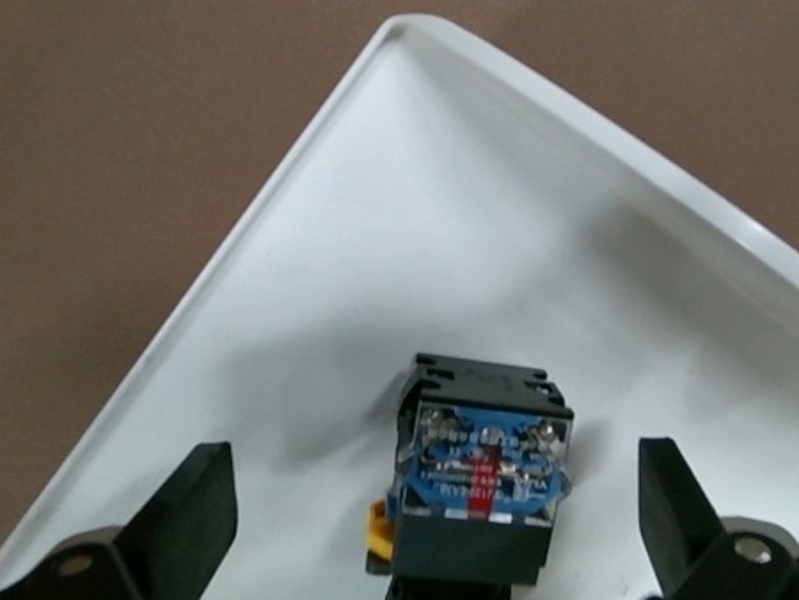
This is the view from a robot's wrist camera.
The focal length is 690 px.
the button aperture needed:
37 mm
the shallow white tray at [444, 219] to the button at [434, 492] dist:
58 mm
